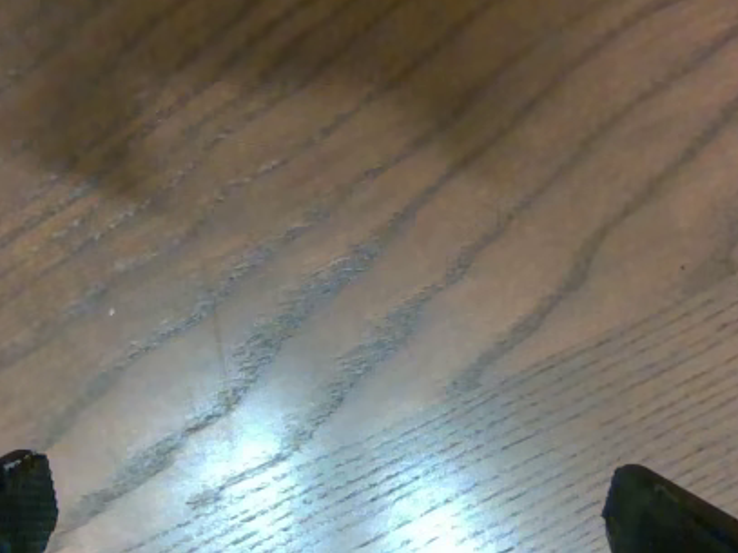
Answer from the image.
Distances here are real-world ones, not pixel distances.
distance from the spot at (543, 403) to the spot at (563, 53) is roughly 0.09 metres
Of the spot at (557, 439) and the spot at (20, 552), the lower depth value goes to the spot at (20, 552).
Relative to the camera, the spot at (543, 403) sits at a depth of 0.16 metres.
